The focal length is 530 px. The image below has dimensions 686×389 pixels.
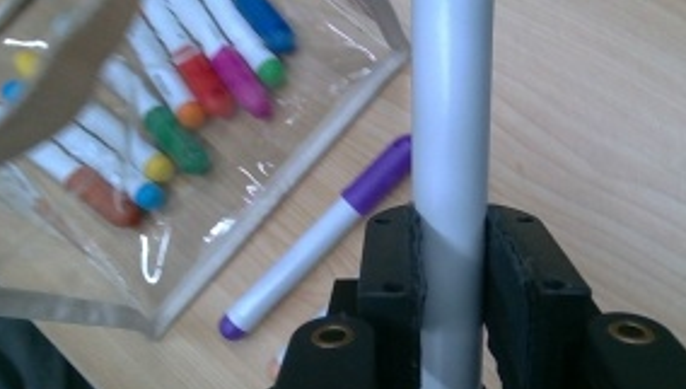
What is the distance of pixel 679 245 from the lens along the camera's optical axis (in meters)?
0.221

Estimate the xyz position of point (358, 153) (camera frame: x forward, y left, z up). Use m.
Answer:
(0.278, -0.009, 0.021)

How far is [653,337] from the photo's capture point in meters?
0.064

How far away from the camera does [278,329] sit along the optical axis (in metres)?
0.265

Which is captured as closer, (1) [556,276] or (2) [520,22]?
(1) [556,276]

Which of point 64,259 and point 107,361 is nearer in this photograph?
point 107,361

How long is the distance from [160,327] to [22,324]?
0.101 m

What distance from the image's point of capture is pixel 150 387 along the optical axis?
276mm

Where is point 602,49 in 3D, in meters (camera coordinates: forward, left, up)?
(0.256, -0.132, 0.074)

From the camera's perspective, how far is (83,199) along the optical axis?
0.307 metres

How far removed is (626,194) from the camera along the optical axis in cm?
23.3

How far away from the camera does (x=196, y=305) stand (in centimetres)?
28.1

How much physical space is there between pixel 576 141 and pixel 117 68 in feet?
0.849

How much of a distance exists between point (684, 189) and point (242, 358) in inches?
8.96

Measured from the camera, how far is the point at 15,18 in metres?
0.377

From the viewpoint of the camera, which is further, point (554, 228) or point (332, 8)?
point (332, 8)

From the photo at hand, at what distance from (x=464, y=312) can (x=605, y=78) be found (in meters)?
0.202

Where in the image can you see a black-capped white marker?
[450, 138]
